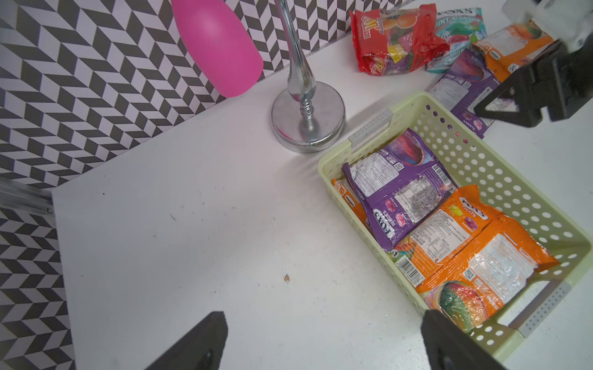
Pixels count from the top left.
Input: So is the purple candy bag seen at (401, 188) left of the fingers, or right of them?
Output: Right.
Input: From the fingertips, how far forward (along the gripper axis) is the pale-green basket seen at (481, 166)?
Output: 9.0 inches.
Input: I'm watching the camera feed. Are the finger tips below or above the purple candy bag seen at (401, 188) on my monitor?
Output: Below.
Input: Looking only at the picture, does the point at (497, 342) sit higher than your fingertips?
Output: No.
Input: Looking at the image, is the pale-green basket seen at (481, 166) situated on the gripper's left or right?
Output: Right.
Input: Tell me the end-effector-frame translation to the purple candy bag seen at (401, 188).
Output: Right by 5.1 inches; down by 1.6 inches; forward by 8.9 inches.
